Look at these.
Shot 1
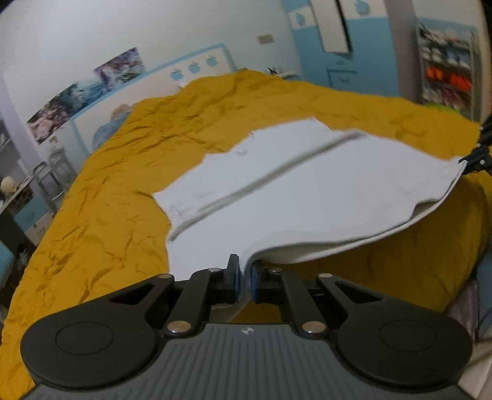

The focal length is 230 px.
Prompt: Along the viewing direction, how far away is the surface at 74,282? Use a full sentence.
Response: The camera's distance to the surface at 74,282 comes out to 40.1 centimeters.

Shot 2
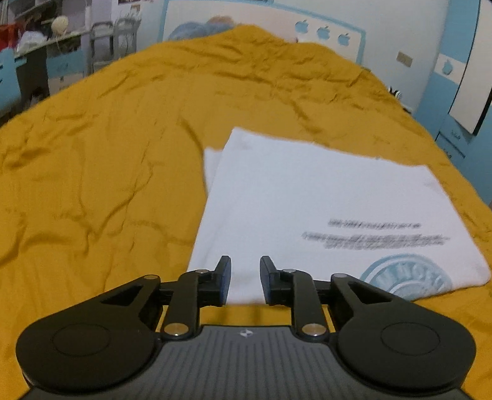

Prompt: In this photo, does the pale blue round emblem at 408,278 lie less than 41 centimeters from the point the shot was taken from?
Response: yep

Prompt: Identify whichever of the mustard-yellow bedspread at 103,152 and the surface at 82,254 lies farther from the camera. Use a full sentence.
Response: When the mustard-yellow bedspread at 103,152 and the surface at 82,254 are compared by camera distance, the farther is the mustard-yellow bedspread at 103,152.

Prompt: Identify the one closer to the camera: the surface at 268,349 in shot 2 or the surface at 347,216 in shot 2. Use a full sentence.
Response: Looking at the surface at 268,349 in shot 2 and the surface at 347,216 in shot 2, what sits nearer the lens is the surface at 268,349 in shot 2.

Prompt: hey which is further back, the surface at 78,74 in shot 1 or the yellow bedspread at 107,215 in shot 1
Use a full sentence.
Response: Looking at the surface at 78,74 in shot 1 and the yellow bedspread at 107,215 in shot 1, the one further back is the surface at 78,74 in shot 1.

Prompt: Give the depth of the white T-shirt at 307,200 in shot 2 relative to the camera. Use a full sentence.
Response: The scene depth at the white T-shirt at 307,200 in shot 2 is 31.2 centimeters.

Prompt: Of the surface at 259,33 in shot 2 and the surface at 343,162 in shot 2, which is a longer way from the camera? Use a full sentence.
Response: In terms of distance to the camera, between the surface at 259,33 in shot 2 and the surface at 343,162 in shot 2 the larger belongs to the surface at 259,33 in shot 2.

